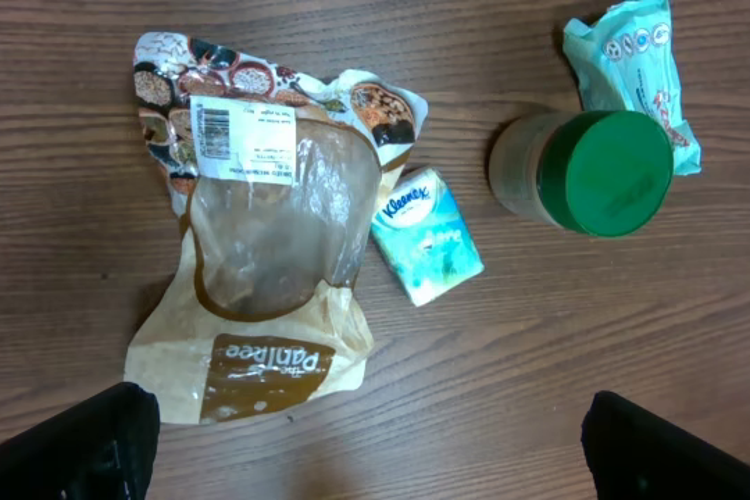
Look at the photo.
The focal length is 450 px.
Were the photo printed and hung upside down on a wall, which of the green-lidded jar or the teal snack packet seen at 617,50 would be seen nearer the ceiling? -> the green-lidded jar
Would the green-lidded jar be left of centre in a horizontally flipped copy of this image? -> yes
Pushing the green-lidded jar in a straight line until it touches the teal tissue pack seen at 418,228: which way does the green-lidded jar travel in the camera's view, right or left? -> left
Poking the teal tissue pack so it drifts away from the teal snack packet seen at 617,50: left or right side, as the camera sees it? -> right
